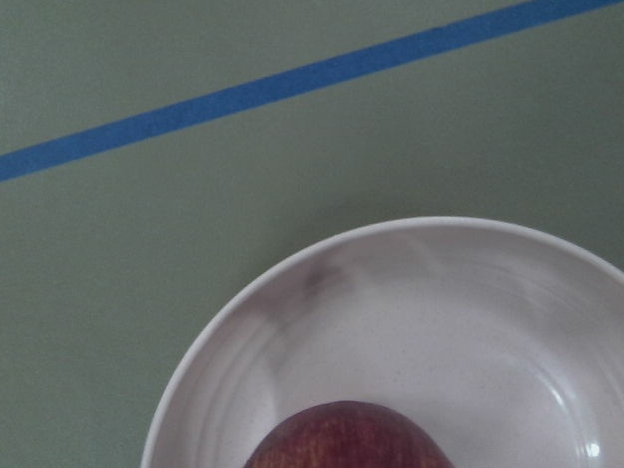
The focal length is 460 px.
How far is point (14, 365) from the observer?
180 mm

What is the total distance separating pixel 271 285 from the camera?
0.499ft

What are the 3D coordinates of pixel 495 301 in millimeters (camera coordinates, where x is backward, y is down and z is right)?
(-166, 24, 66)

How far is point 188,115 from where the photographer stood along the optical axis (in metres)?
0.178

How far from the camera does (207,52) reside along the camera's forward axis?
0.583 ft

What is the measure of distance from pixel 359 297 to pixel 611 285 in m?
0.082

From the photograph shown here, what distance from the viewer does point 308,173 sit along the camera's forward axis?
0.177 m

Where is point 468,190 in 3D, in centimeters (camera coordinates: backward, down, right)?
(-17.6, -1.6, 5.9)

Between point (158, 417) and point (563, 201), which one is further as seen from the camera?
point (563, 201)

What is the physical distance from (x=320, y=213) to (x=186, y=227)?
2.04 inches

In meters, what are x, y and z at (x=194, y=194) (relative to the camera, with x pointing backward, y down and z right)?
(-0.178, -0.015, -0.045)

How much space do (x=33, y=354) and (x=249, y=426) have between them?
0.294 ft

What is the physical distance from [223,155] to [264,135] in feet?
0.057

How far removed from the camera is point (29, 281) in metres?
0.180

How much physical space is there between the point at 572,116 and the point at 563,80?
0.014 meters

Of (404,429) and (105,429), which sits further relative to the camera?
(105,429)

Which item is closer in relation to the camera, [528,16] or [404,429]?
[404,429]

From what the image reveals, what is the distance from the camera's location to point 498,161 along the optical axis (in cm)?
17.6

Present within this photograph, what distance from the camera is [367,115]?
17.7 centimetres

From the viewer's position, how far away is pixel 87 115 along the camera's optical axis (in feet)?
0.587

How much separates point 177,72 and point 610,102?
6.49 inches
